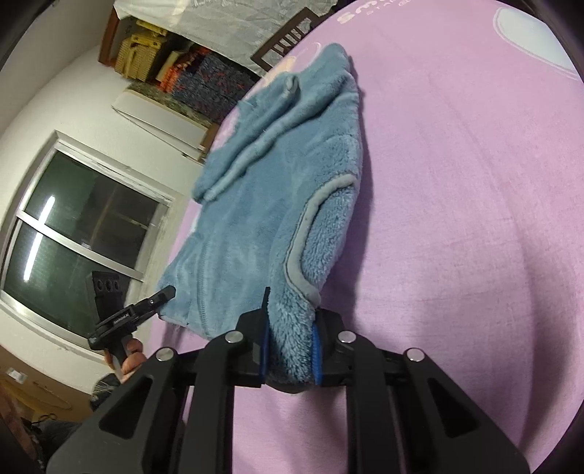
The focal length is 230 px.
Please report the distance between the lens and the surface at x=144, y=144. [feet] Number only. 4.1
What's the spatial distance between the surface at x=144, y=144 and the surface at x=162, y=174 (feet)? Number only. 0.9
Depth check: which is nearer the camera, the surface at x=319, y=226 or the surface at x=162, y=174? surface at x=319, y=226
